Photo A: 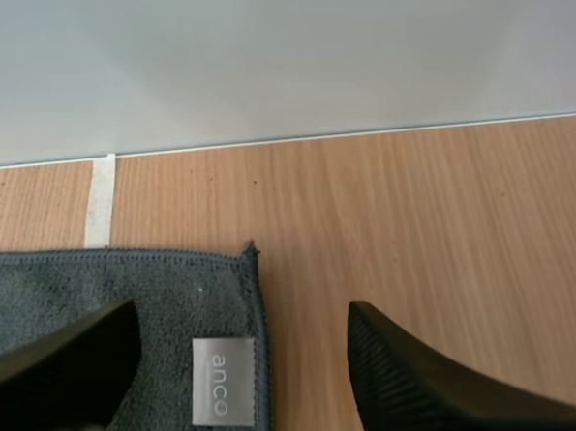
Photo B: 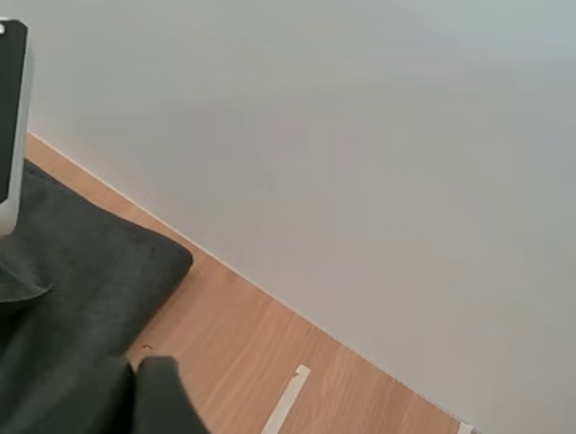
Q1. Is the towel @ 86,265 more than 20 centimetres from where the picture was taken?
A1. yes

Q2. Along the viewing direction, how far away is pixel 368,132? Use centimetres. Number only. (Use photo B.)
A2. 53.0

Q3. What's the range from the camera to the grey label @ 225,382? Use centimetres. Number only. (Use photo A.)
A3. 14.2

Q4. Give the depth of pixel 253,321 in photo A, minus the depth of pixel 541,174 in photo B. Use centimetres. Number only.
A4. -35.0

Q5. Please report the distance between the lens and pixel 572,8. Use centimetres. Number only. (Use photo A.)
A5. 10.4

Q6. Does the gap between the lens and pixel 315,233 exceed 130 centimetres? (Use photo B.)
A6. no

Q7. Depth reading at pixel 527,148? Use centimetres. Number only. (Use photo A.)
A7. 15.7

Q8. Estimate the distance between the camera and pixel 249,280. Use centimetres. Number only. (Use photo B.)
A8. 65.9

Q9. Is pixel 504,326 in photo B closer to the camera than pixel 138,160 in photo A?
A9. no

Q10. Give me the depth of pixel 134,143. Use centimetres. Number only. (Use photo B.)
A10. 63.3

